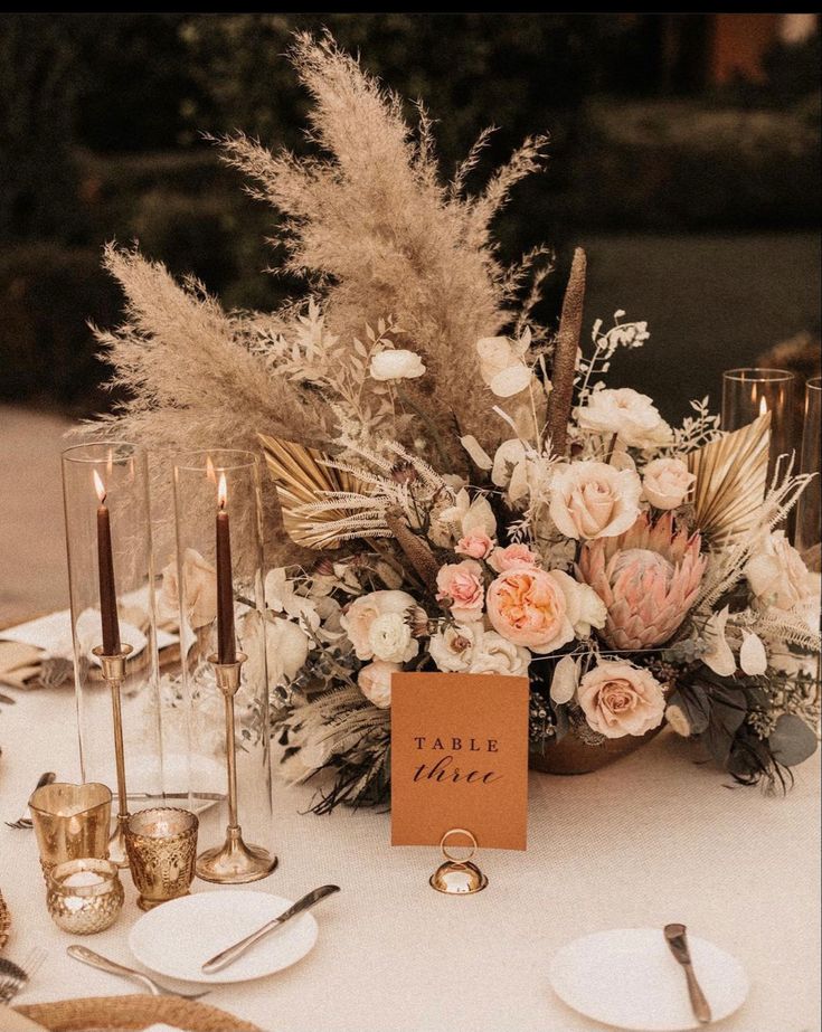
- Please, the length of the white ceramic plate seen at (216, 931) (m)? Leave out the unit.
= 0.14
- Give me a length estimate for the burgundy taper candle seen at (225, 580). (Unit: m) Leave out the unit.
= 0.14
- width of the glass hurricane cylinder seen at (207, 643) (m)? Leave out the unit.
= 0.07
